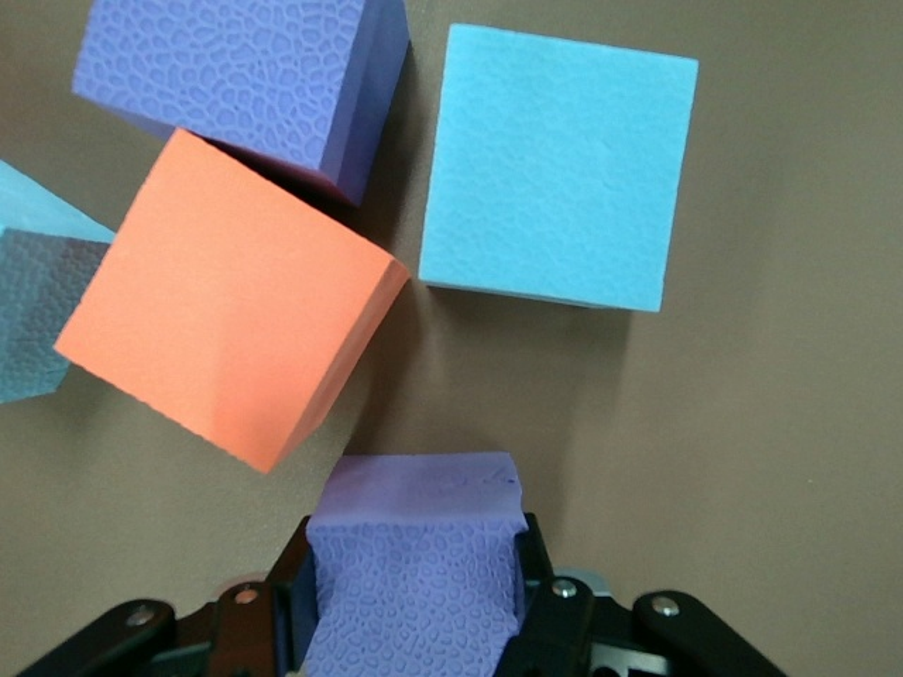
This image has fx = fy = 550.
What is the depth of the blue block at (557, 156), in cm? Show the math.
Physical size ≈ 6.0 cm
Edge pixels: (538, 298), (574, 43)
Size in pixels = √((574 − 538)² + (298 − 43)²) = 258 px
Distance = focal length × physical size / size in pixels = 550 × 6.0 / 258 = 12.8 cm
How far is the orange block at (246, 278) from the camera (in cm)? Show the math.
Physical size ≈ 6.0 cm
Edge pixels: (165, 413), (294, 199)
Size in pixels = √((294 − 165)² + (413 − 199)²) = 250 px
Distance = focal length × physical size / size in pixels = 550 × 6.0 / 250 = 13.2 cm
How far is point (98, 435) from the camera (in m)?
0.19
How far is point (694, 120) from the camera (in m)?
0.18
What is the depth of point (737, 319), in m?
0.19
